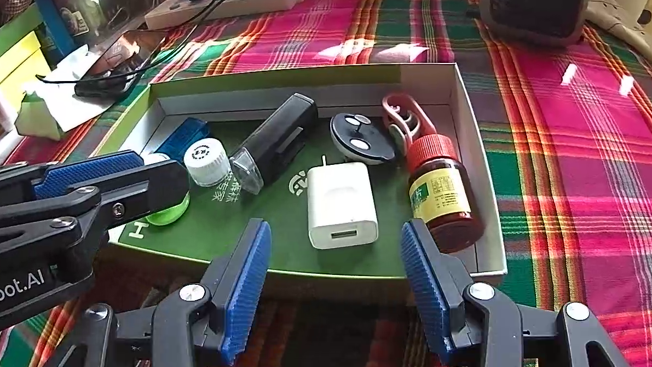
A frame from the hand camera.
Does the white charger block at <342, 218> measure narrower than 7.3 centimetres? yes
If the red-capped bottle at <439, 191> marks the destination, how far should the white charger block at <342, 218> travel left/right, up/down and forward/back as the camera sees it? right: 4.4 centimetres / up: 1.3 centimetres / back: 0.8 centimetres
